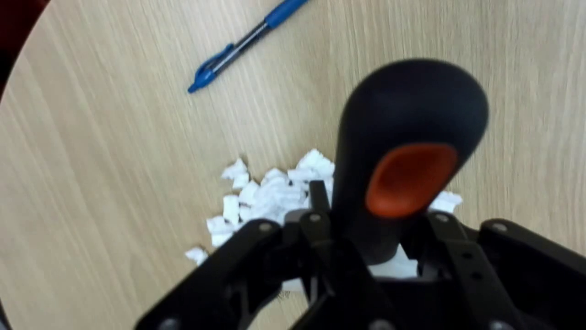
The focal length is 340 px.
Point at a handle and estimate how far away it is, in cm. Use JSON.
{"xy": [414, 120], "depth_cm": 8.0}
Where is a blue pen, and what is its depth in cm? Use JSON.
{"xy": [214, 65], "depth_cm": 27.3}
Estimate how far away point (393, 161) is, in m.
0.091
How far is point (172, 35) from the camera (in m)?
0.269
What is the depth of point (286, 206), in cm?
31.9
